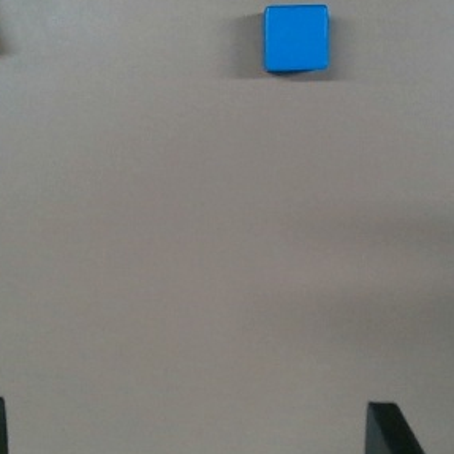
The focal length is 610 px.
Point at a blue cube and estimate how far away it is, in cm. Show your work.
Pixel: (295, 26)
Endpoints: (296, 5), (296, 71)
Span in the image = 71 - 5 = 66 px
Real span ≈ 5.1 cm
Distance from the camera = focal length × real span / span in the image = 610 × 5.1 / 66 = 47.1 cm
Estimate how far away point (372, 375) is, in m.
0.587
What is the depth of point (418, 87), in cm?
53.4
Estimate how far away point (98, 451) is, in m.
0.606
